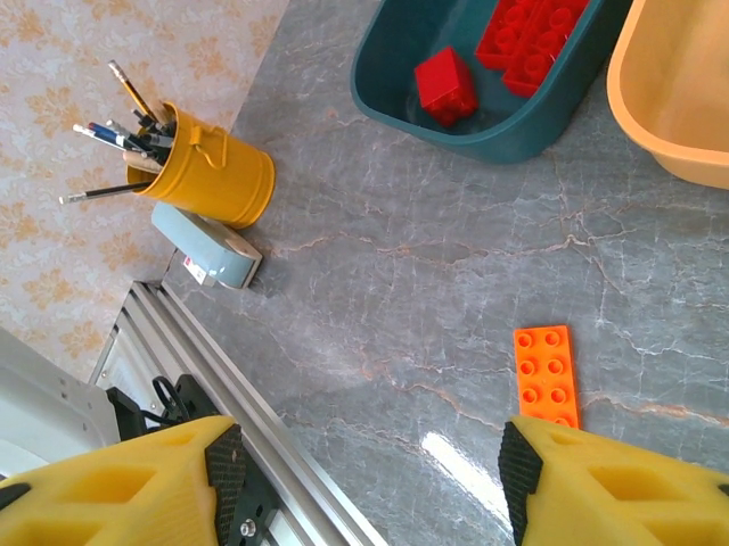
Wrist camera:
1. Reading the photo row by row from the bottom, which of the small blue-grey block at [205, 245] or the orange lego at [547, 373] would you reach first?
the orange lego
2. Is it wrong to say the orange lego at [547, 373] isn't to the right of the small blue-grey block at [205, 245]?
yes
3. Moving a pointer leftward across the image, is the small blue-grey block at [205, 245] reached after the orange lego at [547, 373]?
yes
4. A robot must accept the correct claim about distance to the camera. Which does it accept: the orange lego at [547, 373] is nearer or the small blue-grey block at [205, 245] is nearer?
the orange lego is nearer
